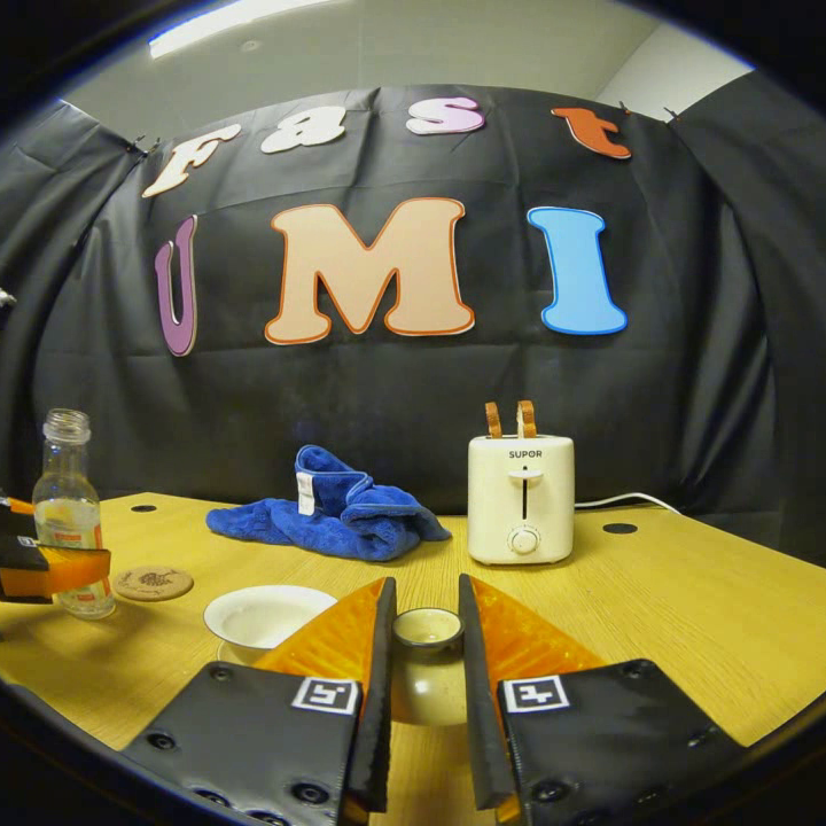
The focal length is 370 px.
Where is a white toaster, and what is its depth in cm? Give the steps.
Pixel: (517, 498)
Opposite edges: (467, 499), (574, 499)
Apparent size = 574 - 467 = 107 px
Real size ~ 12.2 cm
Distance = focal length * real size / apparent size = 370 * 12.2 / 107 = 42.2 cm
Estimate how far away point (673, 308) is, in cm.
57.2
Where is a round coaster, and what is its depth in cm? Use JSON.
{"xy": [152, 582], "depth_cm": 27.2}
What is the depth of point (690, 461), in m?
0.583
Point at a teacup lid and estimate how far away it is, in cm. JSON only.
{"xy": [428, 677], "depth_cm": 8.9}
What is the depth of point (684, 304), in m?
0.568
